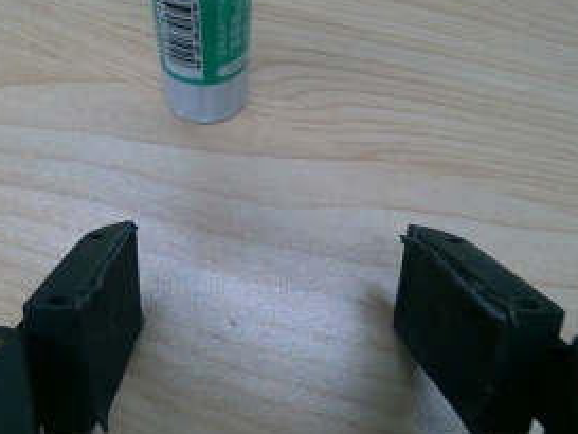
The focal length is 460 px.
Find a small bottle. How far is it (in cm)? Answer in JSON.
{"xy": [204, 15], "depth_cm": 10.8}
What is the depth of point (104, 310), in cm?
7.4
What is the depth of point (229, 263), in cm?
11.4
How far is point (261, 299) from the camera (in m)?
0.110
